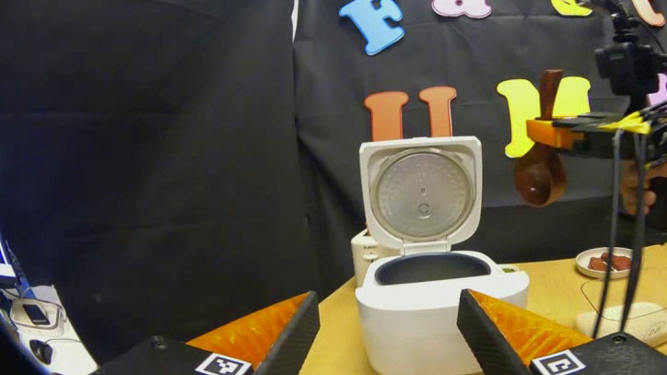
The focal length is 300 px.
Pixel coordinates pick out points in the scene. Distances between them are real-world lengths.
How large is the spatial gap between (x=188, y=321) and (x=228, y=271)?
0.241 metres

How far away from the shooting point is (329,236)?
112.9 centimetres

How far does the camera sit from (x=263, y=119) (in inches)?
39.24

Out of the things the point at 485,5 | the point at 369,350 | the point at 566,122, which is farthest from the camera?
the point at 485,5

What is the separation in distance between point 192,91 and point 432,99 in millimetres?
806

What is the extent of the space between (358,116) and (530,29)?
2.547 feet

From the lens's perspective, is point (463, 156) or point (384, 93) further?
point (384, 93)

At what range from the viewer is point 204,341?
3.73 inches

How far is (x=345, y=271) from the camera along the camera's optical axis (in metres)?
1.128

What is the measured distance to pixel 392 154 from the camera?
550 millimetres

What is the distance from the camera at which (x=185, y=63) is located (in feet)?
2.440

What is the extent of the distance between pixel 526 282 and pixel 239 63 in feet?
3.401

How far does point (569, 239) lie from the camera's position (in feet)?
2.452

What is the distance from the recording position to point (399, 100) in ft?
3.270

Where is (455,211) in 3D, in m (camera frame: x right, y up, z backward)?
(0.247, -0.059, -0.563)

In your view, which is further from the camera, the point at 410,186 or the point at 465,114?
the point at 465,114

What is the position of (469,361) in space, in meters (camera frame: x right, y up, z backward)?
(0.173, -0.289, -0.317)

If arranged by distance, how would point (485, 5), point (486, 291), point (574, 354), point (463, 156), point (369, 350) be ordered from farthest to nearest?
point (485, 5) > point (463, 156) > point (369, 350) > point (486, 291) > point (574, 354)

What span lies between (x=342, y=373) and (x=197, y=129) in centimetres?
79.2

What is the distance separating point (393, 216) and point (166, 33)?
869mm

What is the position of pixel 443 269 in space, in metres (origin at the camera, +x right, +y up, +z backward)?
(0.221, -0.198, -0.559)

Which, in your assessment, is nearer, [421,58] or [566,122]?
[566,122]

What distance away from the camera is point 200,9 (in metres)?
0.730
